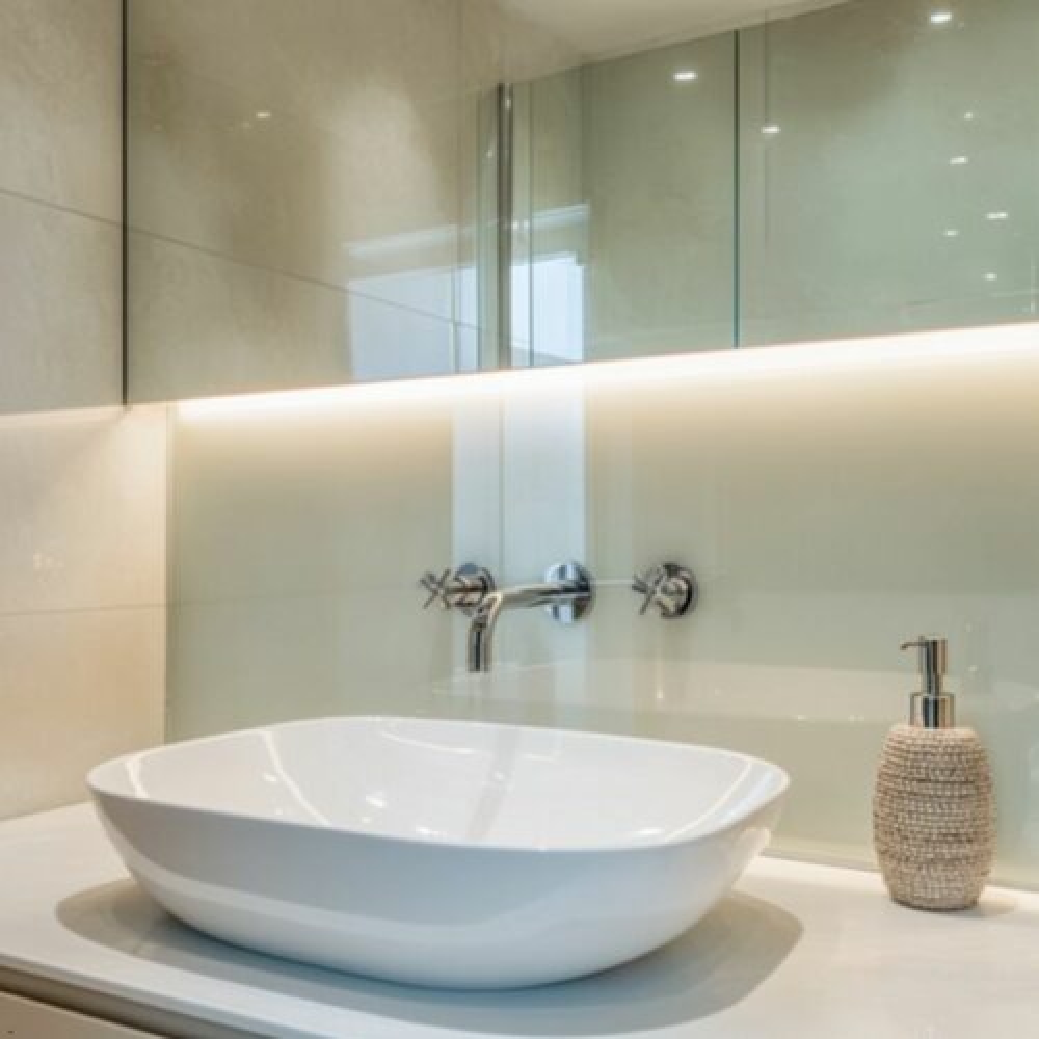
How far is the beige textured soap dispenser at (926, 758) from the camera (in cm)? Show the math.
Edges: (934, 637), (933, 911)
Physical size: about 23.0 cm
Size in pixels = sqrt((934 - 933)^2 + (911 - 637)^2) = 274 px
Focal length: about 1110 px
Depth = focal length * physical size / size in pixels = 1110 * 23.0 / 274 = 93.2 cm
